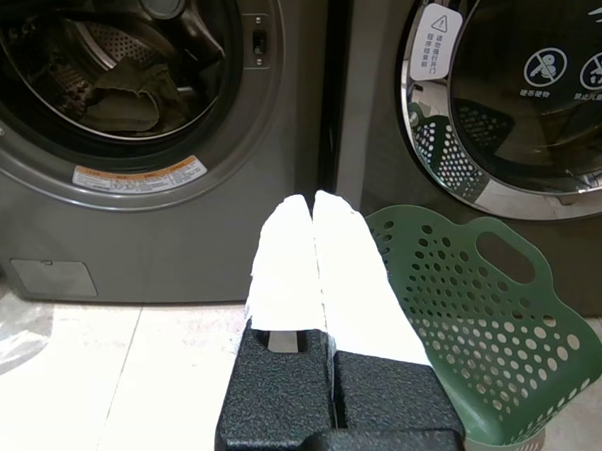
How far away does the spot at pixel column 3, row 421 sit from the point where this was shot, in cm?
81.2 centimeters

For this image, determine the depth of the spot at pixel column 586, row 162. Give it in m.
0.771 meters

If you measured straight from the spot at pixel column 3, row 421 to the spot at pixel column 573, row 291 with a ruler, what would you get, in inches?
45.8 inches

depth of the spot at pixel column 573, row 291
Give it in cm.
99.3 centimeters

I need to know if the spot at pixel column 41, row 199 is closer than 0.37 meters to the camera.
no

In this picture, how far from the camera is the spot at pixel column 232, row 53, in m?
0.689 meters

